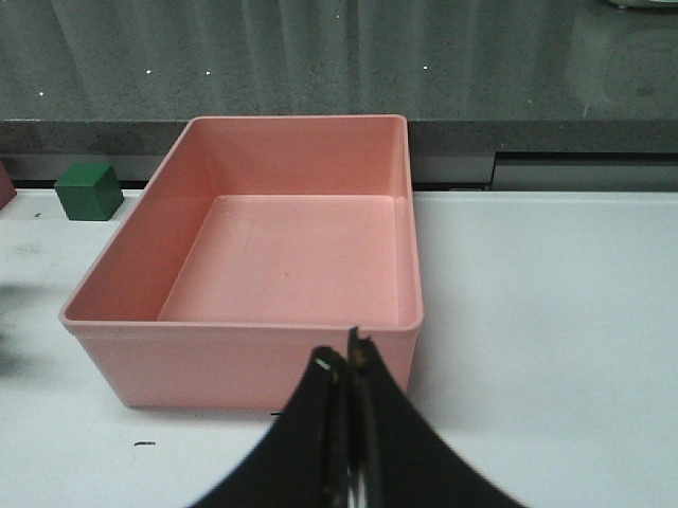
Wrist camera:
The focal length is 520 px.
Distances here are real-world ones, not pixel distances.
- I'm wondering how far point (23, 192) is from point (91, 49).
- 270 millimetres
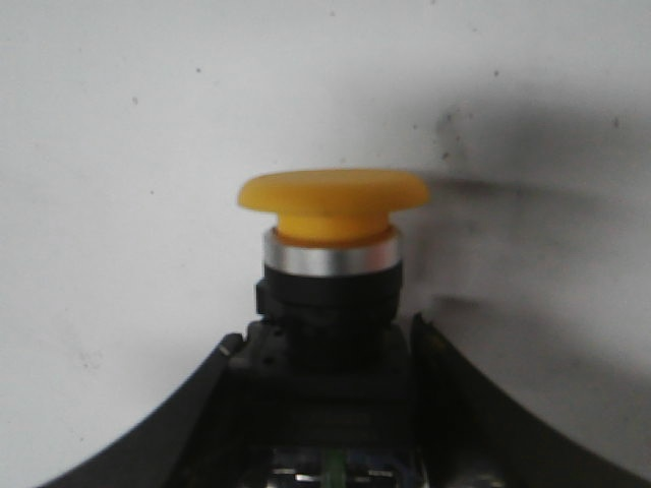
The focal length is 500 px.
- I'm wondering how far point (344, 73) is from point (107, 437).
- 139 millimetres
